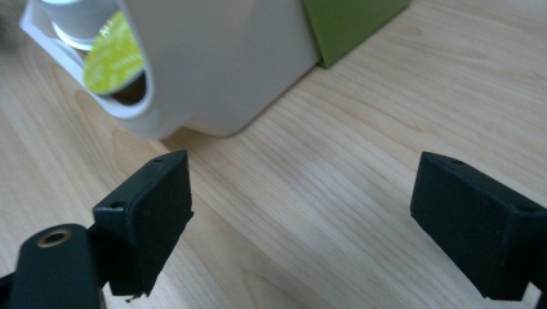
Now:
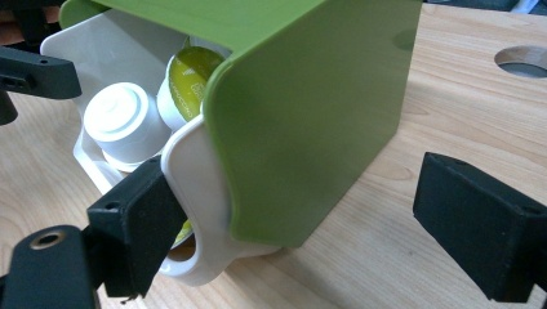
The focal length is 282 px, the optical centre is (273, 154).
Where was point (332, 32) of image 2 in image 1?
out of view
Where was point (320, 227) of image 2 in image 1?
[344, 59]
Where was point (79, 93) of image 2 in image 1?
moved
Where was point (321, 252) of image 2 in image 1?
[345, 73]
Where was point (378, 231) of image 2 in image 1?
[391, 62]
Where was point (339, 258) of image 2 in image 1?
[360, 76]
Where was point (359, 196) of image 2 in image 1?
[376, 42]
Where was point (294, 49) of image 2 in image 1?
out of view
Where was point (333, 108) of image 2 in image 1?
out of view
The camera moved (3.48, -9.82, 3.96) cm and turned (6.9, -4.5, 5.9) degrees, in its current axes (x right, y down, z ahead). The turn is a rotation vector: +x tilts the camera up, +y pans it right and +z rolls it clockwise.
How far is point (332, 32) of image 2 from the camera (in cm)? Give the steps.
Same point in image 1: out of view, so can't triangulate
Depth by eye ~ 10.0 cm
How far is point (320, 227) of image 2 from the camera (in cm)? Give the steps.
Same point in image 1: (344, 59)
Lens distortion: small
With the camera's turn undone = (344, 59) rotated by (-6.9, 4.5, -5.9) degrees = (357, 86)
Shift in y = 86 - 227 = -141 px
Pixels from centre = 86 - 154 = -68 px
Depth = (focal length * move down - pixels from centre * move ahead) / shift = (282 * (-9.82) - (-68) * 3.96) / (-141) = (-2769.24 - (-269.28)) / (-141) = -2499.96 / (-141) = 17.7 cm
